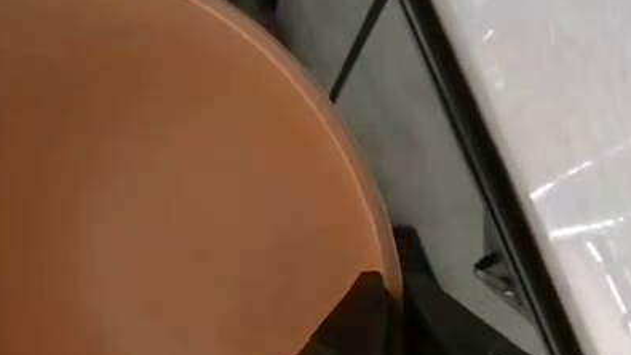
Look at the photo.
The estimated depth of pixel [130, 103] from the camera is 0.13 m.
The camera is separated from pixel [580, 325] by 0.39 m.
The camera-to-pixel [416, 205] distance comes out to 2.52 m.
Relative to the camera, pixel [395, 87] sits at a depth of 2.36 m.
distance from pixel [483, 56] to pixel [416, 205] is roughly 2.16 m
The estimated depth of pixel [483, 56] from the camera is 0.40 m.
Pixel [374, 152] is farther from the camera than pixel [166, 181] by 2.72 m.
